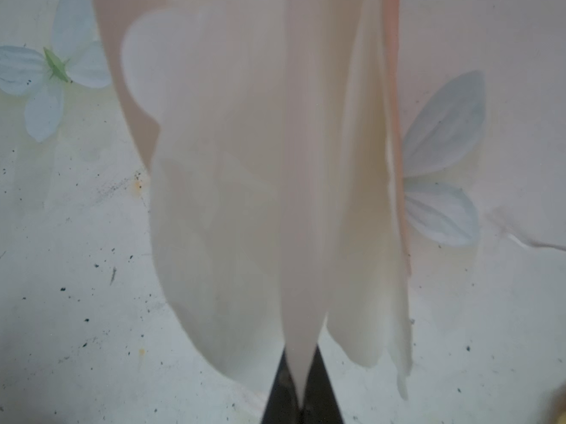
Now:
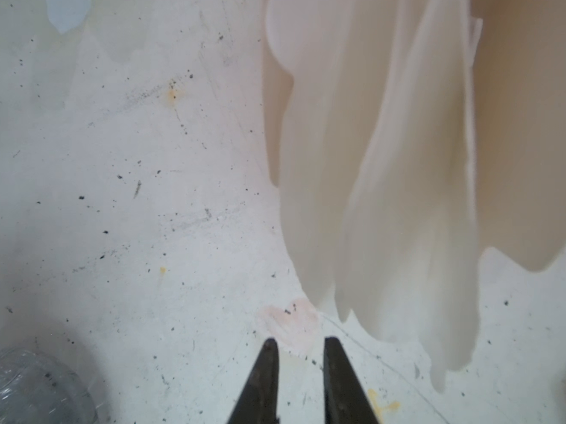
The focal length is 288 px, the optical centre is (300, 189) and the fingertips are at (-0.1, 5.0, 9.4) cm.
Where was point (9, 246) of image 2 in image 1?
out of view
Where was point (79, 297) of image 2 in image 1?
[65, 388]
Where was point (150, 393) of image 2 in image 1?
out of view
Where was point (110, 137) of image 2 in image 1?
[85, 230]
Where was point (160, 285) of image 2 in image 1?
[141, 367]
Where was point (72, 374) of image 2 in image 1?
out of view
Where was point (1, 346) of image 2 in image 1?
out of view
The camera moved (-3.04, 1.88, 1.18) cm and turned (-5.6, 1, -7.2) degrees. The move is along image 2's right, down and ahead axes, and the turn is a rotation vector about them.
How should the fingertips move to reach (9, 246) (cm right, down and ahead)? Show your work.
Match in image 1: out of view, so can't triangulate
Estimated depth ≈ 20.3 cm
Right of the camera ≈ -20.6 cm
Down from the camera ≈ 3.7 cm
Offset = (right, down, depth) - fingertips = (-20.6, 3.7, 20.3) - (-0.1, 5.0, 9.4) = (-20.5, -1.3, 10.9) cm
Would closing now pinch that exact spot? no
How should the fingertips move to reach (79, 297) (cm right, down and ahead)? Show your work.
Match in image 1: (65, 388)
Lens distortion: small
Without the rotation = (65, 388) rotated by (5.6, -1, 7.2) degrees = (49, 322)
Parallax in x = 49 - 79 = -30 px
Pixels from centre = 49 - 300 = -251 px
Depth = (focal length * move right - pixels from centre * move ahead) / parallax = (288 * (-3.04) - (-251) * 1.18) / (-30) = (-875.52 - (-296.18)) / (-30) = -579.34 / (-30) = 19.3 cm
Right of the camera ≈ -14.8 cm
Down from the camera ≈ 6.7 cm
Offset = (right, down, depth) - fingertips = (-14.8, 6.7, 19.3) - (-0.1, 5.0, 9.4) = (-14.7, 1.7, 9.9) cm
Would closing now pinch that exact spot? no
